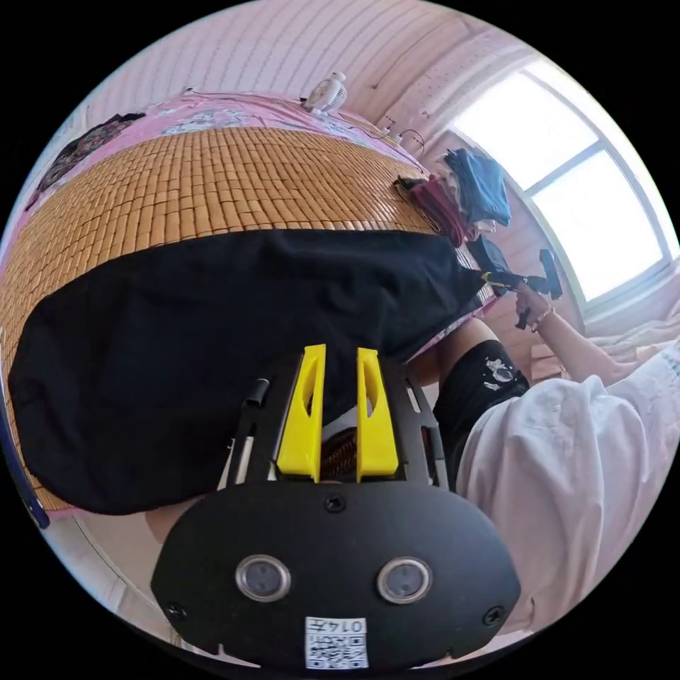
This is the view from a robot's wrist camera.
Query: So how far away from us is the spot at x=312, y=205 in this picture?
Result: 361 mm
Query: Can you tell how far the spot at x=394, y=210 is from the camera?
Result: 500 mm
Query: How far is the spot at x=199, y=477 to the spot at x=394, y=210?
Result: 714 mm
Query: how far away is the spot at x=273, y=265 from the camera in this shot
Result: 248 mm
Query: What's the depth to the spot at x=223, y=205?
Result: 267 mm
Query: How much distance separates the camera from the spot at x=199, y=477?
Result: 150 mm
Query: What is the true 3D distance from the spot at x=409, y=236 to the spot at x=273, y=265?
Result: 378 mm
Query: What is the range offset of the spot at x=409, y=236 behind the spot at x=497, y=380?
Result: 118 mm
